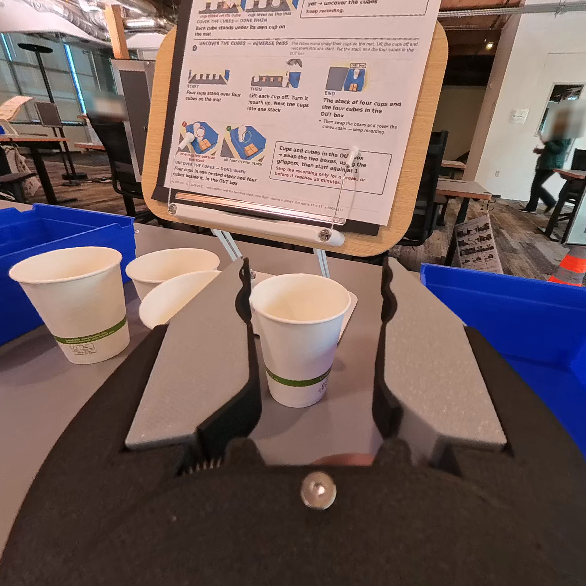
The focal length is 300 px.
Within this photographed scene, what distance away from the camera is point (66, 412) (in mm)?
293

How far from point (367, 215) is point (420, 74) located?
13.7cm

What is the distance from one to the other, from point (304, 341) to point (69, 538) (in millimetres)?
198

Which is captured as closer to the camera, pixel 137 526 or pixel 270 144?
pixel 137 526

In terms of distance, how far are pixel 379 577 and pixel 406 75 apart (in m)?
0.347

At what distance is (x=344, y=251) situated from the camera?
305 mm

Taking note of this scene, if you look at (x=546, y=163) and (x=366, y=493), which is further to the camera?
(x=546, y=163)

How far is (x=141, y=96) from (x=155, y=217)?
99.37 inches

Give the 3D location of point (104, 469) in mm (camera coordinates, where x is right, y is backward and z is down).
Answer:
(-35, -60, 33)

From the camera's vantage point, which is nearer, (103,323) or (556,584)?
(556,584)

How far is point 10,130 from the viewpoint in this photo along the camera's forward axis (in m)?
3.709

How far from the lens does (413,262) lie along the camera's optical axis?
2.620 m

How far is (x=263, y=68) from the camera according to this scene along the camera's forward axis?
1.057 ft

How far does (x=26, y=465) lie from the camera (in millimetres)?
251

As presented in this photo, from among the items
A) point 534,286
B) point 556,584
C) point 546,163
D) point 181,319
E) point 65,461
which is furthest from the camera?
point 546,163

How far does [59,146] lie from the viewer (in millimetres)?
3931

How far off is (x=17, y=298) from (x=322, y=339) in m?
0.369

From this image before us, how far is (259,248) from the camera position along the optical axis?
0.680m

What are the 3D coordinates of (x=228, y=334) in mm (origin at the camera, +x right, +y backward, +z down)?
(-18, -89, 12)

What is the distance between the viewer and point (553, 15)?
4298 mm

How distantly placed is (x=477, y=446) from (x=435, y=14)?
0.360m

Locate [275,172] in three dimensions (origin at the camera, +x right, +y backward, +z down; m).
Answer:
(-0.017, -0.325, -0.133)

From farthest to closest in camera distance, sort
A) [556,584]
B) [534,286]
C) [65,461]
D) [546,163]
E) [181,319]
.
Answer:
1. [546,163]
2. [534,286]
3. [181,319]
4. [65,461]
5. [556,584]
